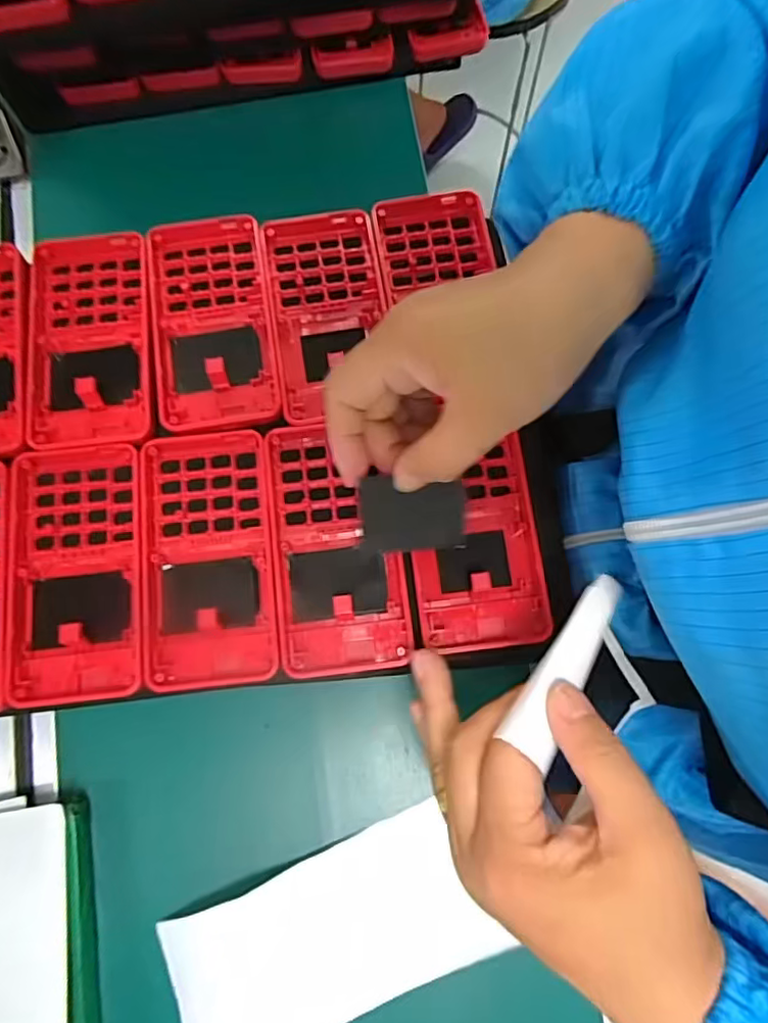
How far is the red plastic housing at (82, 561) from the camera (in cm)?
28.7
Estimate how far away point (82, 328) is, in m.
0.308
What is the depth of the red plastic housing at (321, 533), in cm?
29.0
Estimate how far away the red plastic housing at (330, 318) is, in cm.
31.9
